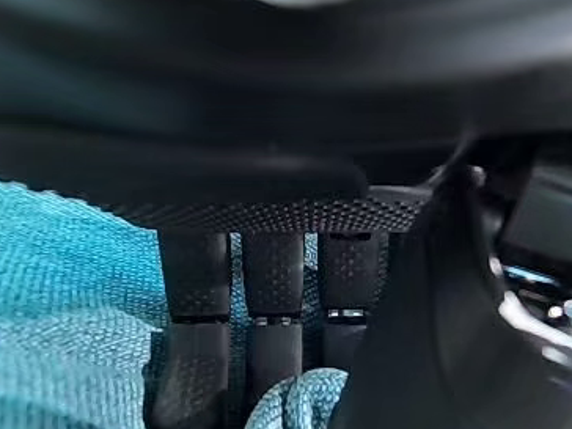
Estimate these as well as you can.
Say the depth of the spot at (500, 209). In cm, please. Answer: Estimated at 6.2 centimetres.
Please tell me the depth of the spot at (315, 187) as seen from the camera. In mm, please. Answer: I'd estimate 71 millimetres.
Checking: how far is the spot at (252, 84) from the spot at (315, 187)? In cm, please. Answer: Close to 2.1 centimetres.
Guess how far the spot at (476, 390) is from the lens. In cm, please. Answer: It's 5.6 centimetres away.
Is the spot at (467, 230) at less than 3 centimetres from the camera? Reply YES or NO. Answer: NO
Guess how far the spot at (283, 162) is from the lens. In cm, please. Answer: 6.3 centimetres from the camera.
